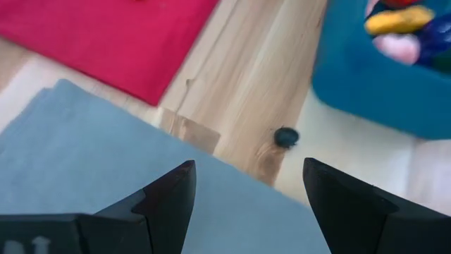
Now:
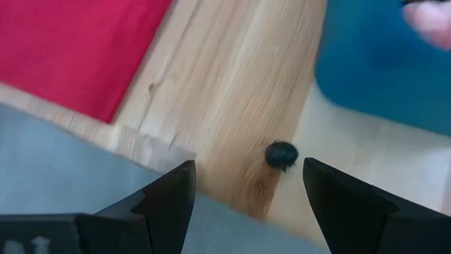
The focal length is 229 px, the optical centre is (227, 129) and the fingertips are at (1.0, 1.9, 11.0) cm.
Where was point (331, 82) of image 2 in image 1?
[324, 86]
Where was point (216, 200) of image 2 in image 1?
[237, 169]
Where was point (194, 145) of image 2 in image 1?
[219, 128]
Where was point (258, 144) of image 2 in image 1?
[268, 129]
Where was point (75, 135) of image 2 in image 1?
[129, 113]
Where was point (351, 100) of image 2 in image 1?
[338, 100]
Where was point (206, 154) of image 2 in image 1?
[228, 135]
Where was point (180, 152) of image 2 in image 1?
[208, 132]
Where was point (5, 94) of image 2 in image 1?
[75, 79]
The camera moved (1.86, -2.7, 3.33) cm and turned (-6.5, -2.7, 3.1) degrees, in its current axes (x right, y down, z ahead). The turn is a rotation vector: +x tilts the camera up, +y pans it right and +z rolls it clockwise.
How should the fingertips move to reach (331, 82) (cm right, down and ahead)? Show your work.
In image 1: (324, 86)
Lens distortion: small
Without the rotation = (324, 86) rotated by (6.5, 2.7, -3.1) degrees = (337, 51)
Shift in y = 51 - 82 = -31 px
Pixels from centre = 51 - 129 = -78 px
Depth = (focal length * move down - pixels from centre * move ahead) / shift = (229 * (-2.7) - (-78) * 3.33) / (-31) = (-618.3 - (-259.74)) / (-31) = -358.56 / (-31) = 11.6 cm
Right of the camera = (x - centre x) * depth / focal length = (331 - 227) * 11.6 / 229 = 5.3 cm
Down from the camera = (y - centre y) * depth / focal length = (82 - 129) * 11.6 / 229 = -2.4 cm
Offset = (right, down, depth) - fingertips = (5.3, -2.4, 11.6) - (1.0, 1.9, 11.0) = (4.3, -4.3, 0.6) cm
Between the fingers? no
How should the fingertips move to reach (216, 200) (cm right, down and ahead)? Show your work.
In image 1: (237, 169)
Lens distortion: small
Without the rotation = (237, 169) rotated by (6.5, 2.7, -3.1) degrees = (249, 142)
Shift in y = 142 - 200 = -58 px
Pixels from centre = 142 - 129 = 13 px
Depth = (focal length * move down - pixels from centre * move ahead) / shift = (229 * (-2.7) - 13 * 3.33) / (-58) = (-618.3 - 43.29) / (-58) = -661.59 / (-58) = 11.4 cm
Right of the camera = (x - centre x) * depth / focal length = (216 - 227) * 11.4 / 229 = -0.5 cm
Down from the camera = (y - centre y) * depth / focal length = (200 - 129) * 11.4 / 229 = 3.5 cm
Offset = (right, down, depth) - fingertips = (-0.5, 3.5, 11.4) - (1.0, 1.9, 11.0) = (-1.5, 1.6, 0.4) cm
Between the fingers? maybe
